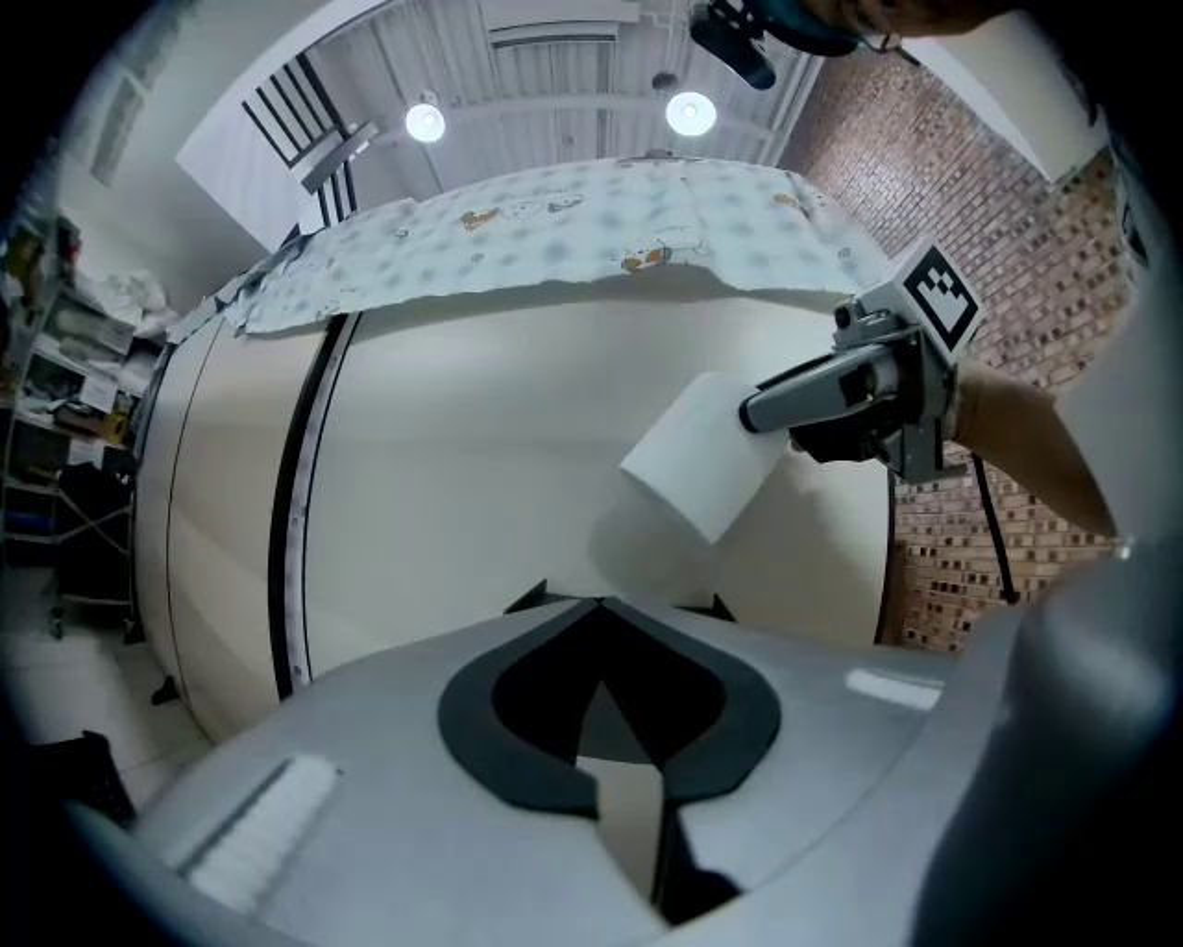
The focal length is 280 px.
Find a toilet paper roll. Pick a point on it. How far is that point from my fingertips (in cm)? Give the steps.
Where the fingertips would meet: at (612, 596), depth ~ 11.0 cm
Toilet paper roll: at (703, 455), depth ~ 17.3 cm
Ahead = object depth - fingertip depth = 17.3 - 11.0 = 6.3 cm
Right of the fingertips ~ 6.3 cm
Down from the fingertips ~ -6.2 cm
Total distance = sqrt(ahead**2 + right**2 + down**2) = sqrt(6.3**2 + 6.3**2 + (-6.2)**2) = 10.9 cm
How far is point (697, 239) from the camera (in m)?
0.285
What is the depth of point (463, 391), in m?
0.349
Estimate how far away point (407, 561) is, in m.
0.321
